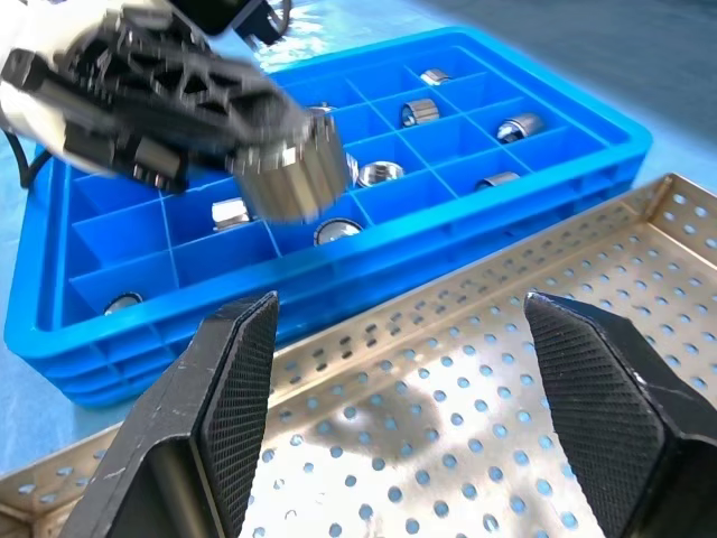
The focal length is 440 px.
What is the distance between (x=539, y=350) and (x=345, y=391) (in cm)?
12.8

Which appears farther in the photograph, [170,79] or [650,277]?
[650,277]

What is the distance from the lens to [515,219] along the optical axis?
23.9 centimetres

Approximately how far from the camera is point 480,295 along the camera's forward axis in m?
0.24

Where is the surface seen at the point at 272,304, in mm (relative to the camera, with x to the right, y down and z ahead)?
(-17, 8, 97)

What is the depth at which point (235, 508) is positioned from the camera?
6.9 cm

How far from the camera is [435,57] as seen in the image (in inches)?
14.85

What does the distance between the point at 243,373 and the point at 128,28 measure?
0.11 metres

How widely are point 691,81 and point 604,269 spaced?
0.28m

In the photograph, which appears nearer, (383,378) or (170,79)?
(170,79)

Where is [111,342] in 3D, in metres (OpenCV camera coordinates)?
(-0.106, 0.033, 0.193)

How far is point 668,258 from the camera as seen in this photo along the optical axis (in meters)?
0.25

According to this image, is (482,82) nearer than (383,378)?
No

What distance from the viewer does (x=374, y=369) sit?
219 mm

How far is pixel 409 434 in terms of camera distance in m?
0.20

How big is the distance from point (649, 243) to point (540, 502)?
0.17m

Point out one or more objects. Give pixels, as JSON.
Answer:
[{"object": "blue tray", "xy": [583, 156]}]

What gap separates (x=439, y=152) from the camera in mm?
324
